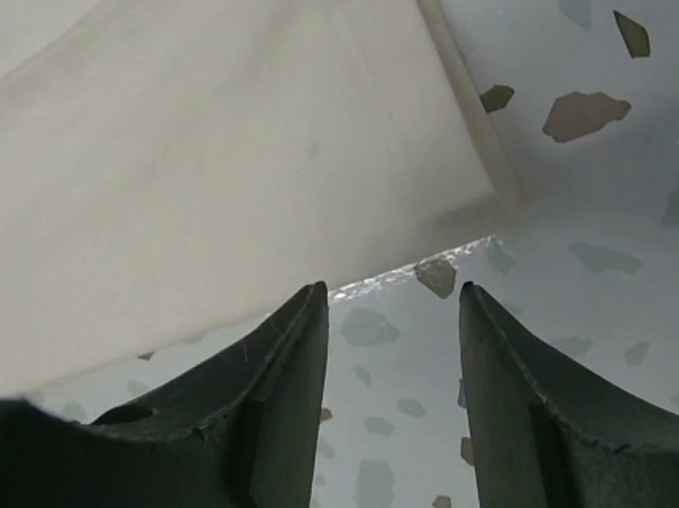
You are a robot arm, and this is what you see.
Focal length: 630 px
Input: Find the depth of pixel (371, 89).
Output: 169 millimeters.
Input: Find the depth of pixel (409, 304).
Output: 194 millimeters.
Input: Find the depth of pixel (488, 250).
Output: 175 millimeters.
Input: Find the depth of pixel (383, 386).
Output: 212 millimeters.
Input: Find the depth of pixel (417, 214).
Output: 180 millimeters.
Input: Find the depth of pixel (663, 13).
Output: 133 millimeters.
